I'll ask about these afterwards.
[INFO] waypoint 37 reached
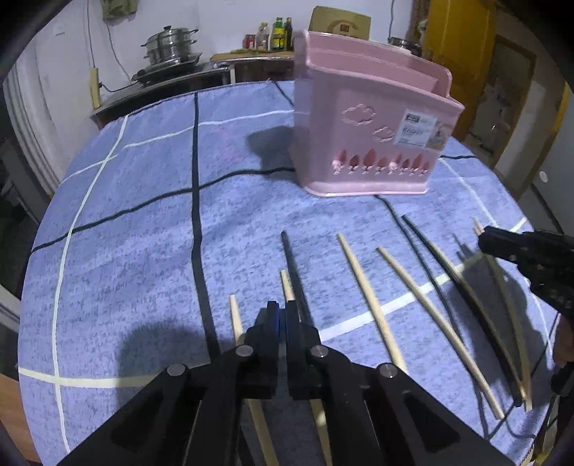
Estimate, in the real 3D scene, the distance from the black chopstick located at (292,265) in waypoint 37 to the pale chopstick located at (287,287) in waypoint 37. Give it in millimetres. 16 mm.
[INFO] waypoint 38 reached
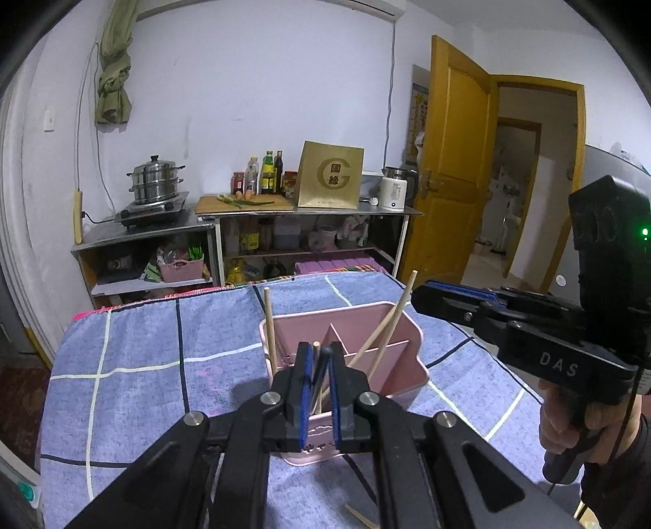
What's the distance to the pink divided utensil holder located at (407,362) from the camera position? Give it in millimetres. 244 mm.
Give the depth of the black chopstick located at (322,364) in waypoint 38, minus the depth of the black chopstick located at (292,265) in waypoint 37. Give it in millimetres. -41 mm.
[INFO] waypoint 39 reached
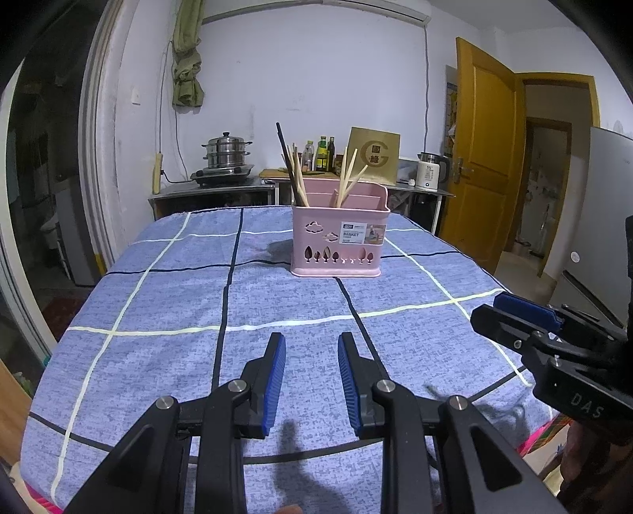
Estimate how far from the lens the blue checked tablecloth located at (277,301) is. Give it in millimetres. 317 mm.
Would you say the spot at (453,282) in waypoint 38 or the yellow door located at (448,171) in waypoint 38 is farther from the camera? The spot at (453,282) in waypoint 38.
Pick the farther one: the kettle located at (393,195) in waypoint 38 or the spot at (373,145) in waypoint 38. The spot at (373,145) in waypoint 38.
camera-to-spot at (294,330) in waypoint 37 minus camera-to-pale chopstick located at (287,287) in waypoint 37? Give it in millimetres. -47 mm.
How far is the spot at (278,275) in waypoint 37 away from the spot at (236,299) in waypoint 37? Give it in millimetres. 31 mm.
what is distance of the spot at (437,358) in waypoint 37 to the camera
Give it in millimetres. 110 mm.
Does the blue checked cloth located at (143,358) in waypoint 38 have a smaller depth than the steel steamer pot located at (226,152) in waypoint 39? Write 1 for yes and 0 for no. 1
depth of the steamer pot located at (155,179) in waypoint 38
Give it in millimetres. 875 mm.
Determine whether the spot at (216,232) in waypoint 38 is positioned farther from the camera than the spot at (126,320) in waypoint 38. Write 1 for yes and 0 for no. 1
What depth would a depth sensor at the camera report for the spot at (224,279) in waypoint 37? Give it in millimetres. 138 mm.
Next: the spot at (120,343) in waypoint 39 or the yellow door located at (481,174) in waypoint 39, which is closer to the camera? The spot at (120,343) in waypoint 39.
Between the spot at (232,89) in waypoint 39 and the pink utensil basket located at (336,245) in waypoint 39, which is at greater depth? The spot at (232,89) in waypoint 39.
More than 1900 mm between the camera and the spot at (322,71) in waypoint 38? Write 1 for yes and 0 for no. 0
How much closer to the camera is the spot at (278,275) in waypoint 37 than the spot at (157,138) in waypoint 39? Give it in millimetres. 876 mm.
